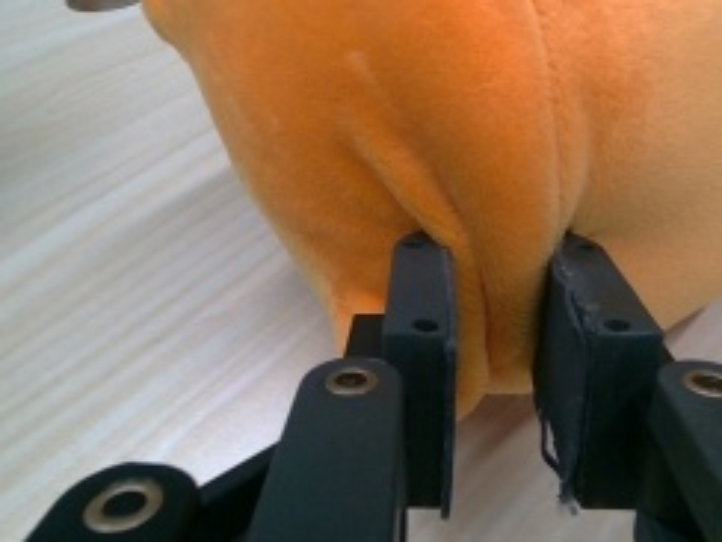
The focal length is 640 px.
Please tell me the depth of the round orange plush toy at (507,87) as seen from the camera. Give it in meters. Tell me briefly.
The round orange plush toy at (507,87) lies at roughly 0.096 m from the camera.
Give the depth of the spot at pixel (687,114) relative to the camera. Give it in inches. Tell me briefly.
The distance from the camera to the spot at pixel (687,114) is 4.0 in.
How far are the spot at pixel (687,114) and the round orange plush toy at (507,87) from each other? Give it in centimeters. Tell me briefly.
Straight-line distance, the spot at pixel (687,114) to the round orange plush toy at (507,87): 3.3 cm.
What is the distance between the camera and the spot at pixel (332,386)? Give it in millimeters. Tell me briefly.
From the lens, the spot at pixel (332,386) is about 71 mm away.
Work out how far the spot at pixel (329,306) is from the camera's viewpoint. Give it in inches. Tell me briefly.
The camera is separated from the spot at pixel (329,306) by 5.1 in.
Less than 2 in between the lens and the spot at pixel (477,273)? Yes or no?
No
